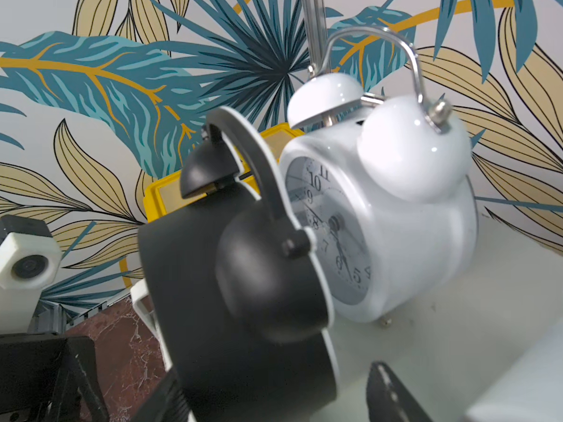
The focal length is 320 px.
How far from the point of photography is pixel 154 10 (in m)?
0.53

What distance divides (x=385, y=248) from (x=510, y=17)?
442 mm

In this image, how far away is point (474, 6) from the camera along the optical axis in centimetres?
41.7

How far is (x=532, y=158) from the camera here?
44.2cm

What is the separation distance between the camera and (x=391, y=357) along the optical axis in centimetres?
14.8

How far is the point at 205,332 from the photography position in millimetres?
84

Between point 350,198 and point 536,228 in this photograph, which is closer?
point 350,198

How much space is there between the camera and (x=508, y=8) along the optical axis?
1.269ft

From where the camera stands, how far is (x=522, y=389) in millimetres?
71

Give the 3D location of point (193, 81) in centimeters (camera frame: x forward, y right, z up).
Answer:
(61.9, -17.5, 23.9)

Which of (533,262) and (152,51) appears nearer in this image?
(533,262)

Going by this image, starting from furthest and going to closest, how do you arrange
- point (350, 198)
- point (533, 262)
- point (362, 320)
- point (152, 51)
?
point (152, 51) > point (533, 262) > point (362, 320) > point (350, 198)

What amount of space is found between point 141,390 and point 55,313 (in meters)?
0.31

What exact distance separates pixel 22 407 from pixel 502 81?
24.02 inches

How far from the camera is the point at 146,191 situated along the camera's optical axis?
615 millimetres

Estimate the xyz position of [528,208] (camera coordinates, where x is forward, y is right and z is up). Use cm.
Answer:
(47.8, 36.5, 0.5)

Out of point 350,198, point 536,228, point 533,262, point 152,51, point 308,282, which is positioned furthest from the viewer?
point 152,51

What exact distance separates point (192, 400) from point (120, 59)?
60.1 centimetres

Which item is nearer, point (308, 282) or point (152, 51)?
point (308, 282)

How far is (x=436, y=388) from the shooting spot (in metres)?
0.14

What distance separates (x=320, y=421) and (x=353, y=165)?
0.10 m

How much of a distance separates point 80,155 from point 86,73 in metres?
0.14

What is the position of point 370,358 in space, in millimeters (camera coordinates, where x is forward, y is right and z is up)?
(150, 41, -63)
